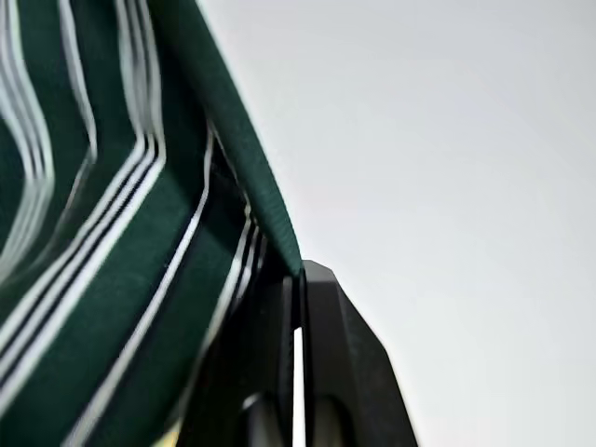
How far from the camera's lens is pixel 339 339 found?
0.063 meters

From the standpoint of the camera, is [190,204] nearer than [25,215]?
Yes

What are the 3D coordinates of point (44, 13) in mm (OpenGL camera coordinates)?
(-101, 90, -108)

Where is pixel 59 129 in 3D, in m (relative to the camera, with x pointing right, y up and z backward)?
(-0.117, 0.054, -0.138)

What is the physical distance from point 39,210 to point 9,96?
0.053 meters

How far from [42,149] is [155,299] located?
121 millimetres

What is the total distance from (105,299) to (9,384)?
37mm

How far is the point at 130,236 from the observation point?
89mm

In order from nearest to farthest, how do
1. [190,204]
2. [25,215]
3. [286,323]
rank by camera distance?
[286,323], [190,204], [25,215]

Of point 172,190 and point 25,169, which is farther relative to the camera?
point 25,169

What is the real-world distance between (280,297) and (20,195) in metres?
0.150

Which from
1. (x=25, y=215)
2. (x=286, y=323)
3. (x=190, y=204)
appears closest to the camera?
(x=286, y=323)

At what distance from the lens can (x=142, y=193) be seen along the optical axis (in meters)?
0.101

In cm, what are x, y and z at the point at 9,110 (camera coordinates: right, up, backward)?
(-13.5, 6.1, -12.9)

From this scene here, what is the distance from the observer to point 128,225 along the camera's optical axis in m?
0.091

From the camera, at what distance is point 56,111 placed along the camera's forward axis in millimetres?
134

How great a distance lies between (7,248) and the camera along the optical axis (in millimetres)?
118

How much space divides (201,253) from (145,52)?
0.073 meters

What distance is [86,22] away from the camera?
10.9 cm

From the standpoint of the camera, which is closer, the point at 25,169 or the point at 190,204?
the point at 190,204

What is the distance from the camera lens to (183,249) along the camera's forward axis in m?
0.088

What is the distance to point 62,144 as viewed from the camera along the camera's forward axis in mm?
140
